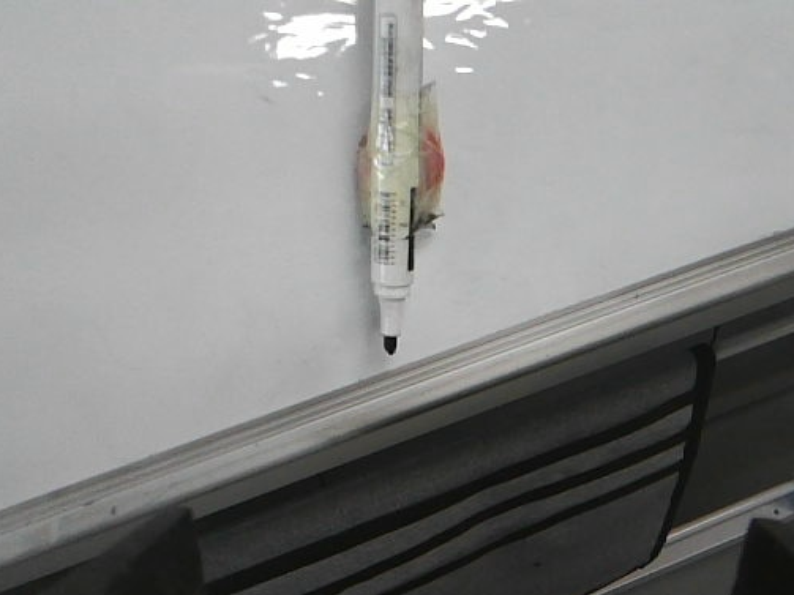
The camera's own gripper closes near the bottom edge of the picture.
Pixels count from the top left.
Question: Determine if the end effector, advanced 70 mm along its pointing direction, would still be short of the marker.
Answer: Yes

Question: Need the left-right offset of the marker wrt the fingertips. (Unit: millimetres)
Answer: left by 21

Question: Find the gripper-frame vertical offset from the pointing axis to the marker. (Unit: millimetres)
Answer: up by 51

